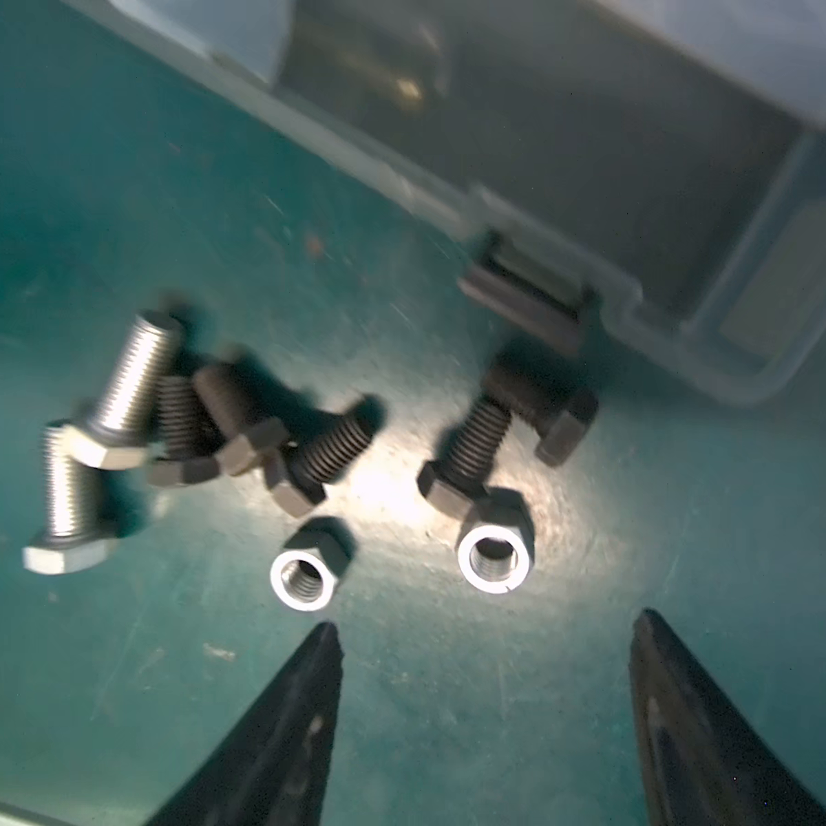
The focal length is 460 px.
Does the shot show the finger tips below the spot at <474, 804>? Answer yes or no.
no

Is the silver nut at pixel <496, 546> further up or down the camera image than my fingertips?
up

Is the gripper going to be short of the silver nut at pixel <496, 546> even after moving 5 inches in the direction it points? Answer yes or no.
no

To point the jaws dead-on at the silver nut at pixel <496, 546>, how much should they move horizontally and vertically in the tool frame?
0.4 inches to the right / 0.9 inches down

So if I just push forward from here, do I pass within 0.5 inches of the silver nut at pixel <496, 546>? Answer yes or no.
no

